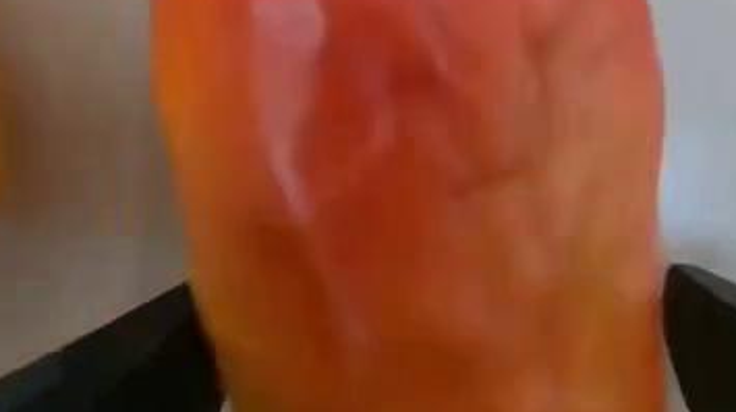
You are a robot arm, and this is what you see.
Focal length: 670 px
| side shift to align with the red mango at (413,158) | Left by 0.7 cm |
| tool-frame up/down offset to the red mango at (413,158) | Up by 3.1 cm |
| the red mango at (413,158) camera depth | 7.8 cm |
